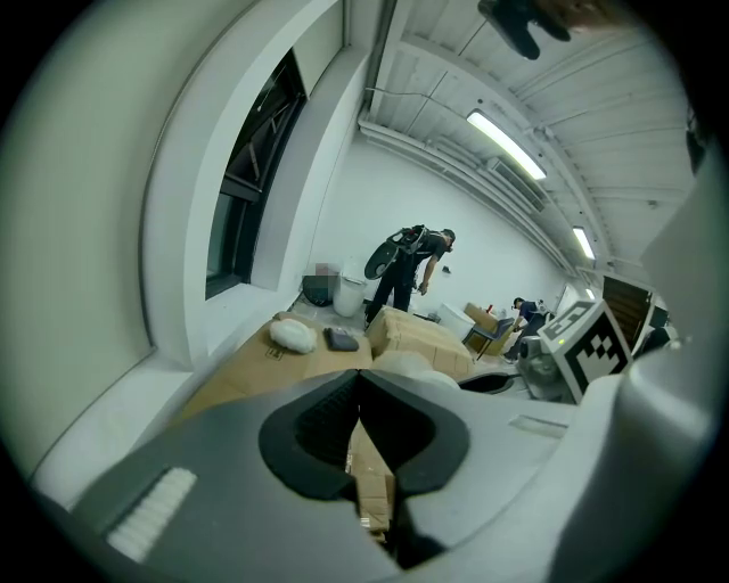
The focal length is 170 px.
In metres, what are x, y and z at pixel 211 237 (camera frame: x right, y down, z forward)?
(-1.039, -0.364, 0.938)

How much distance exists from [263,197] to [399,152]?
2.233 metres

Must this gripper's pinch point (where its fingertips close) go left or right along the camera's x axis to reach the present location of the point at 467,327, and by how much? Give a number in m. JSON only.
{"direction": "right", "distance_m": 1.641}

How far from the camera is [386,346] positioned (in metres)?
0.719

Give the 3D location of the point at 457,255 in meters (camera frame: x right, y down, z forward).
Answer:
(1.684, -0.607, 2.778)

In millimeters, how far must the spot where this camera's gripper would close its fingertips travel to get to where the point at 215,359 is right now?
770

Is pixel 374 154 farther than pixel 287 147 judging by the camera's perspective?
Yes

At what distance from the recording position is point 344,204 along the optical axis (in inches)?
92.60

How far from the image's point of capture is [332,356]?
63.4cm

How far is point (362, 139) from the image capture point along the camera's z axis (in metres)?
2.089

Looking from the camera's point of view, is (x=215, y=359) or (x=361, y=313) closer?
(x=215, y=359)

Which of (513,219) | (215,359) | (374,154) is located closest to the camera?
(215,359)

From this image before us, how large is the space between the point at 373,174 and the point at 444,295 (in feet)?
7.778

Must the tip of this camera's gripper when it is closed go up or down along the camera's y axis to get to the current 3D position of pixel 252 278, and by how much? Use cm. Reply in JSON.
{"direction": "up", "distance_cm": 13.9}

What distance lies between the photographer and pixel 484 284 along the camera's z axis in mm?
3005

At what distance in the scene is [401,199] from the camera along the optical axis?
7.927 feet

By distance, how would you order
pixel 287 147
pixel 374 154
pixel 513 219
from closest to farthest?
1. pixel 287 147
2. pixel 374 154
3. pixel 513 219

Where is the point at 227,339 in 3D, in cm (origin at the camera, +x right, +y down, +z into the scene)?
(-59.0, 22.0, 62.8)

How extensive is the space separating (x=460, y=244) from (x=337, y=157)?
7.809ft

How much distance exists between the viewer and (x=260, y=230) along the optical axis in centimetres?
105.8

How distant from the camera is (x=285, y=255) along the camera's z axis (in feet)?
3.789

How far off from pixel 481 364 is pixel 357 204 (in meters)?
3.084

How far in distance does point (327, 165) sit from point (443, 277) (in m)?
2.494

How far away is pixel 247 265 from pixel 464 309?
3.531 metres

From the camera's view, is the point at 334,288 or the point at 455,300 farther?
the point at 455,300

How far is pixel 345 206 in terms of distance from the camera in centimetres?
236.5

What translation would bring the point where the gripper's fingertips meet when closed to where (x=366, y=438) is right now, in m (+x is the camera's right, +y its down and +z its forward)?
(0.004, 0.345, 0.264)
